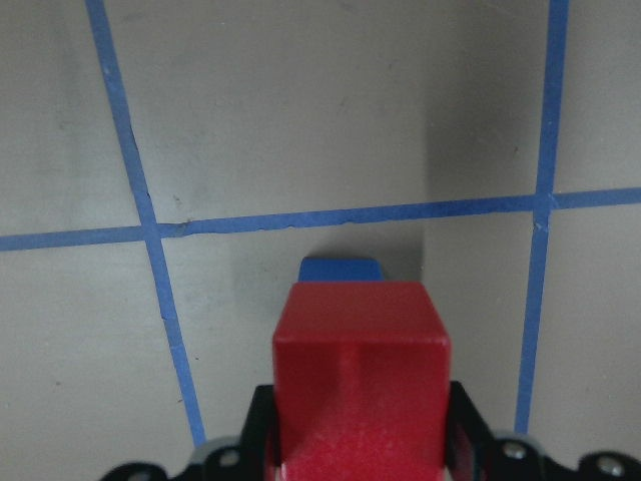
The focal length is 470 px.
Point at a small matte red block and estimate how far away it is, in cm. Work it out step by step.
Location: (362, 348)
Edge pixels: (274, 381), (448, 381)
Apparent size = 448 - 274 = 174 px
True size ≈ 4.9 cm
Depth = focal length * true size / apparent size = 470 * 4.9 / 174 = 13.2 cm
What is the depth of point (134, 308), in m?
0.310
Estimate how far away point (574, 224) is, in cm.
28.1
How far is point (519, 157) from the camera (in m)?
0.267
